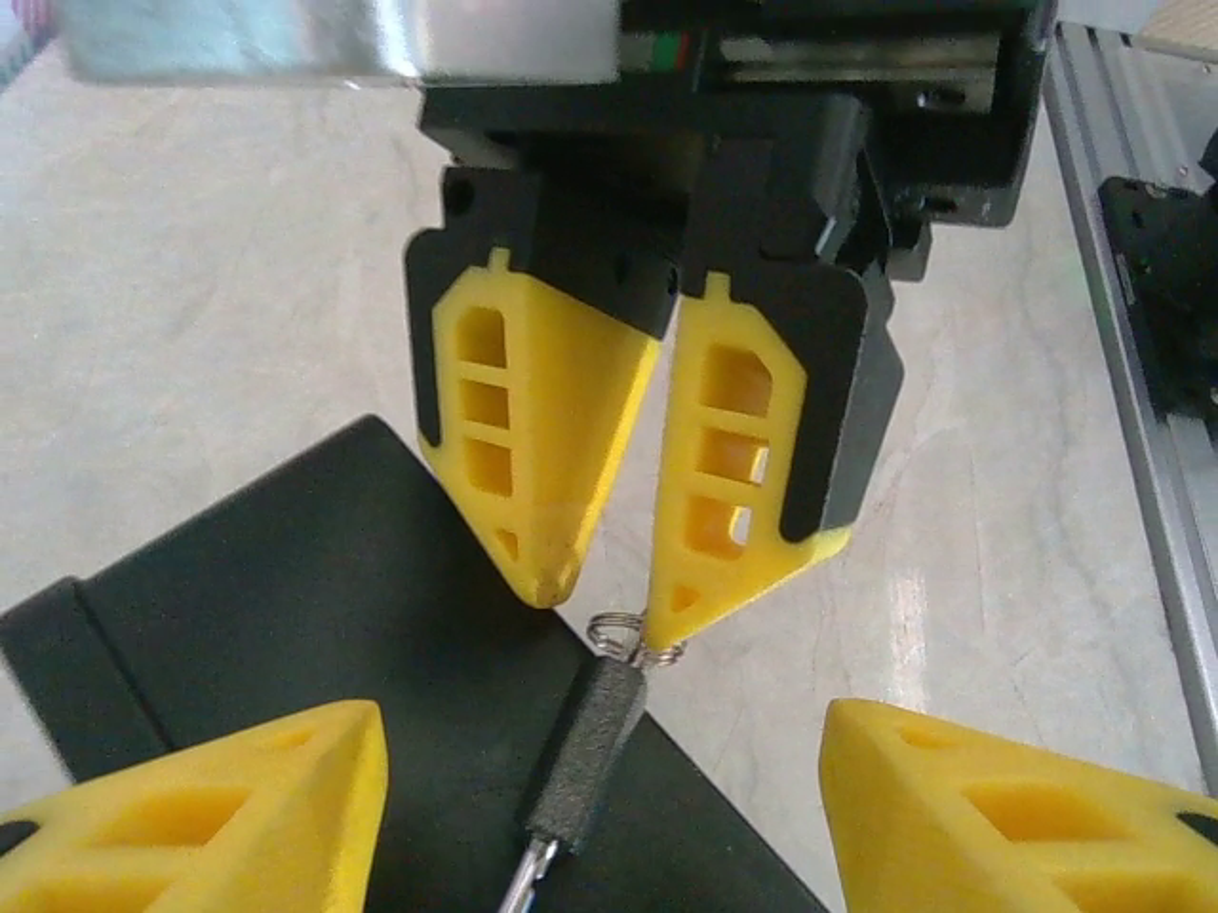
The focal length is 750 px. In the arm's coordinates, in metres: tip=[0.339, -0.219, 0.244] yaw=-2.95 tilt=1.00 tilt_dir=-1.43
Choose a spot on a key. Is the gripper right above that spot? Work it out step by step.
Key: at (528, 877)
Going straight down, the gripper lands at: (586, 788)
Gap right in the image ≈ -0.010 m
Gap up in the image ≈ -0.013 m
Image right, in the arm's axes = (cos(yaw), sin(yaw)) = (cos(-2.95), sin(-2.95)) = (-0.982, -0.190)
Image up, in the arm's axes = (-sin(yaw), cos(yaw)) = (0.190, -0.982)
Move = gap right × image right + gap up × image up = -0.010 × (-0.982, -0.190) + (-0.013) × (0.190, -0.982) = (0.007, 0.015) m
Target = tip + move = (0.339, -0.219) + (0.007, 0.015) = (0.346, -0.204) m
Distance to move = √(0.007² + 0.015²) = 0.017 m
Lined up (within 0.02 m)? 0.017 < 0.02, so yes
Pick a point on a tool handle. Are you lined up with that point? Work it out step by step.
Tool handle: at (590, 733)
Going straight down, the gripper lands at: (586, 788)
Gap right in the image ≈ 0.001 m
Gap up in the image ≈ 0.009 m
Image right, in the arm's axes = (cos(yaw), sin(yaw)) = (cos(-2.95), sin(-2.95)) = (-0.982, -0.190)
Image up, in the arm's axes = (-sin(yaw), cos(yaw)) = (0.190, -0.982)
Move = gap right × image right + gap up × image up = 0.001 × (-0.982, -0.190) + 0.009 × (0.190, -0.982) = (0.001, -0.009) m
Target = tip + move = (0.339, -0.219) + (0.001, -0.009) = (0.340, -0.228) m
Distance to move = √(0.001² + (-0.009)²) = 0.009 m
Lined up (within 0.02 m)? 0.009 < 0.02, so yes
